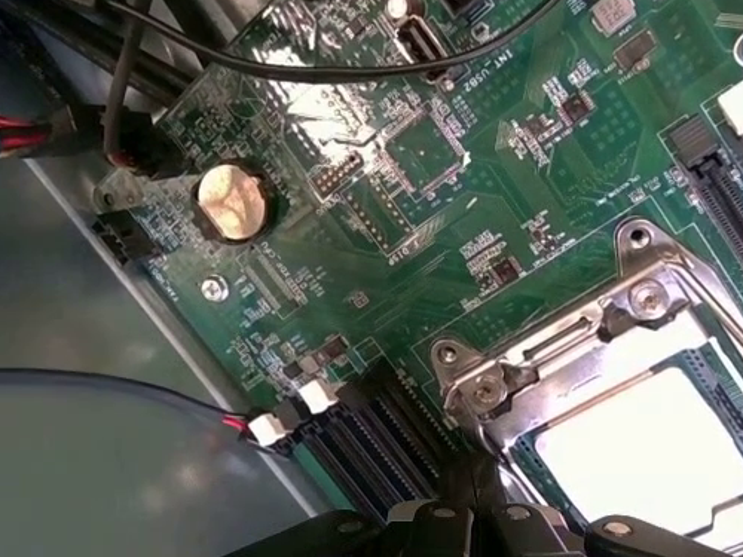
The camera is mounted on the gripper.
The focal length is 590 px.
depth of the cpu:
14.5 cm.
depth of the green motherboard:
15.3 cm.
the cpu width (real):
4.3 cm.
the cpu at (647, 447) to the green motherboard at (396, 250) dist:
8.1 cm.
